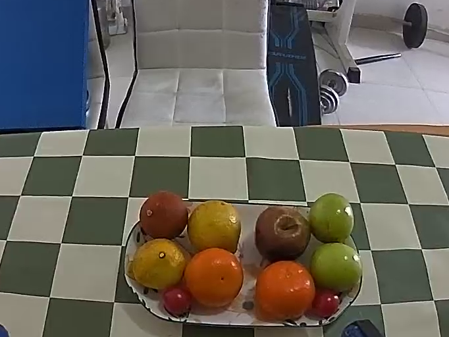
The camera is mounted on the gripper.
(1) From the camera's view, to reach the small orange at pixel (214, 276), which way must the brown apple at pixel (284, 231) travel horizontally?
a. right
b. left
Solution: b
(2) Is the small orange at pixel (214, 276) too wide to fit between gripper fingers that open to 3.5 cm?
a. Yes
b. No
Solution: a
